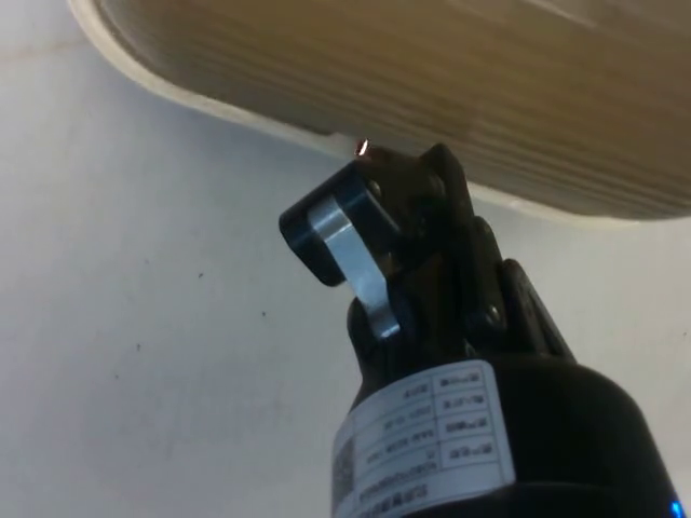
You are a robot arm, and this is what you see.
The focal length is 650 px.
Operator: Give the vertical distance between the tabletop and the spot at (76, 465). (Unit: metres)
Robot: 0.000 m
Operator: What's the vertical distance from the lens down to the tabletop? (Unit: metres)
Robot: 0.451 m
